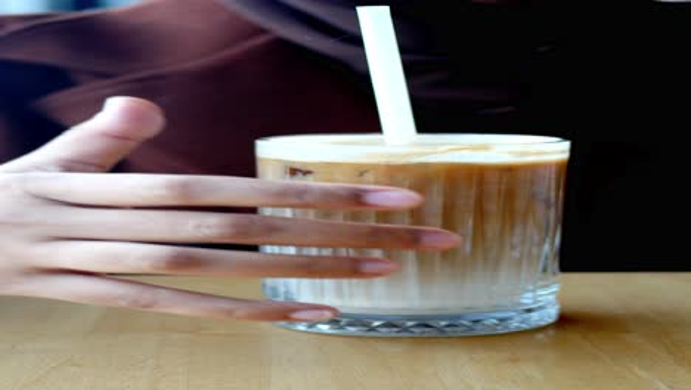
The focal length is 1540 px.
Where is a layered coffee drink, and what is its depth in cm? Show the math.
Position in the image: (458, 203)
Edges: (260, 211), (558, 241)
Span in the image = sqrt((558 - 260)^2 + (241 - 211)^2) = 300 px
Actual span ≈ 8.0 cm
Depth = focal length * actual span / span in the image = 1540 * 8.0 / 300 = 41.1 cm
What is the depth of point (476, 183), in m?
0.406
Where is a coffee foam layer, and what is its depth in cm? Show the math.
Position in the image: (415, 149)
Edges: (256, 149), (569, 149)
Span in the image = 569 - 256 = 313 px
Actual span ≈ 8.3 cm
Depth = focal length * actual span / span in the image = 1540 * 8.3 / 313 = 40.8 cm
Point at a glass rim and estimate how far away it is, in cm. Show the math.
Position in the image: (421, 136)
Edges: (259, 139), (569, 142)
Span in the image = sqrt((569 - 259)^2 + (142 - 139)^2) = 310 px
Actual span ≈ 8.7 cm
Depth = focal length * actual span / span in the image = 1540 * 8.7 / 310 = 43.2 cm
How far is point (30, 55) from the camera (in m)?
0.522
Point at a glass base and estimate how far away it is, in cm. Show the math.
Position in the image: (433, 322)
Edges: (279, 325), (557, 316)
Span in the image = sqrt((557 - 279)^2 + (325 - 316)^2) = 278 px
Actual span ≈ 7.5 cm
Depth = focal length * actual span / span in the image = 1540 * 7.5 / 278 = 41.5 cm
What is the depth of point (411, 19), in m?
0.520
